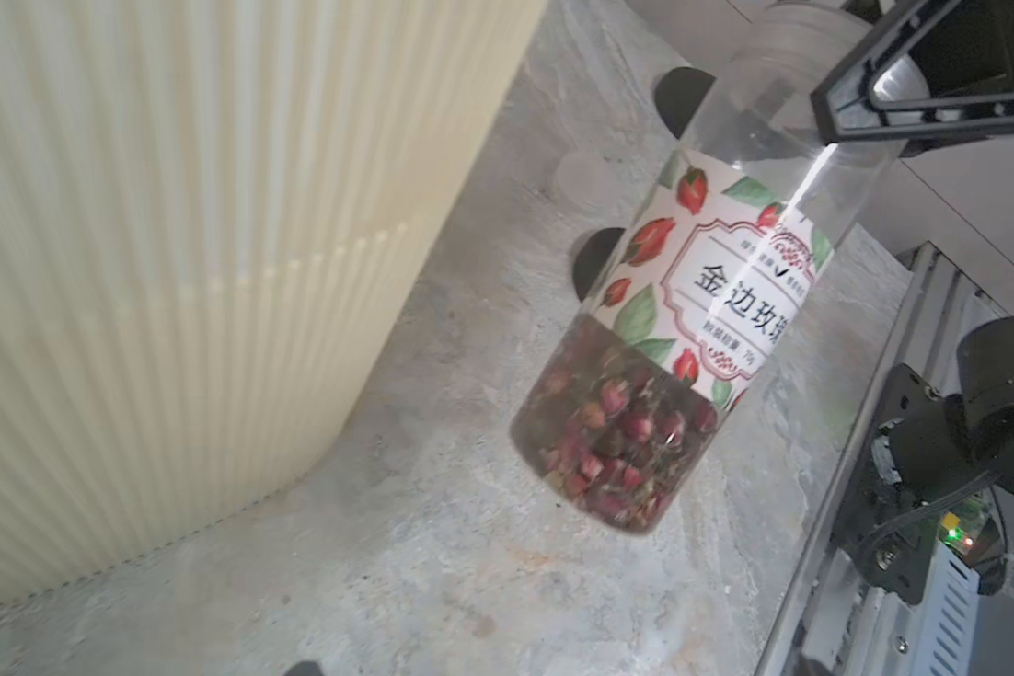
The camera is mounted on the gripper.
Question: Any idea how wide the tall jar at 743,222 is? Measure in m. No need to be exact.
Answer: roughly 0.06m

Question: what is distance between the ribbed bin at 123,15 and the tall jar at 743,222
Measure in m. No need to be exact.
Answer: Approximately 0.17m.

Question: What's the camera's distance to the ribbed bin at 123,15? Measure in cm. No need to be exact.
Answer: It's roughly 7cm from the lens.

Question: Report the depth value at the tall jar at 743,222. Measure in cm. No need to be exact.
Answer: 20cm or so.

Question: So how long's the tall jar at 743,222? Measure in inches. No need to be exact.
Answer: It's 7in long.

